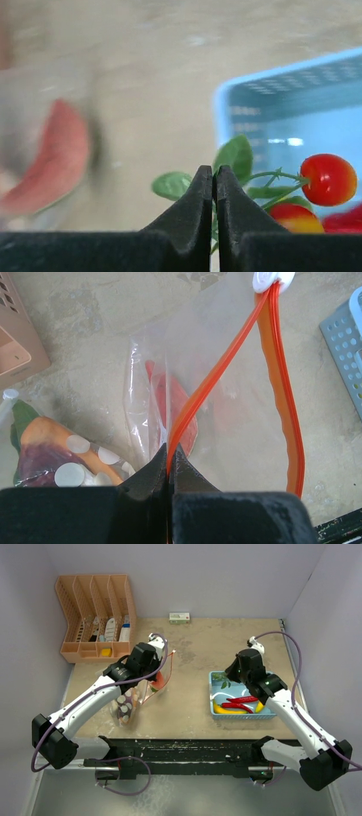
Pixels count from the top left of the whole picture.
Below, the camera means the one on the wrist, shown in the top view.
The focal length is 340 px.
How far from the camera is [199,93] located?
14.77 inches

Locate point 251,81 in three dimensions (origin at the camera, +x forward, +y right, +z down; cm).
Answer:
(25.9, 5.5, -4.2)

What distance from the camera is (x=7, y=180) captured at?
0.478m

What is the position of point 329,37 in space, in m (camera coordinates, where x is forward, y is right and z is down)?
(0.302, 0.138, -0.092)

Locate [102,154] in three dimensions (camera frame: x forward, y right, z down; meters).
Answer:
(0.452, -0.101, 0.023)

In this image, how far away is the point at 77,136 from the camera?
0.429 m

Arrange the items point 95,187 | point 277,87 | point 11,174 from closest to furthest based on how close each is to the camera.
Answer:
point 277,87
point 95,187
point 11,174

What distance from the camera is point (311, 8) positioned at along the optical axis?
310mm

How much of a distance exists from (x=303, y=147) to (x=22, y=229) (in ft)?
1.266

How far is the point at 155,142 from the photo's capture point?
1.338ft

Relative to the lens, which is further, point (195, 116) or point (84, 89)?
point (84, 89)

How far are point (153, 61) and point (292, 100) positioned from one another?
17.3cm

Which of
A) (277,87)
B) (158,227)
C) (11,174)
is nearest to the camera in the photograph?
(158,227)

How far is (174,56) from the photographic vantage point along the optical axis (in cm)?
39.1

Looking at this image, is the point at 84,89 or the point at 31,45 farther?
the point at 31,45

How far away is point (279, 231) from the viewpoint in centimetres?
7.7

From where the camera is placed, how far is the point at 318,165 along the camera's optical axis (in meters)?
0.240

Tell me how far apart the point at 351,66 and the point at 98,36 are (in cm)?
32.2

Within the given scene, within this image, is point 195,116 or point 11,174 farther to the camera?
point 11,174

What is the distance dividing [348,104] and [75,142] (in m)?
0.310

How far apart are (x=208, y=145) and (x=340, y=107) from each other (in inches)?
5.60

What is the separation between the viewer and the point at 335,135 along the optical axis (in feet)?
0.982

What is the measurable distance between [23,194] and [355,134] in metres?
0.341
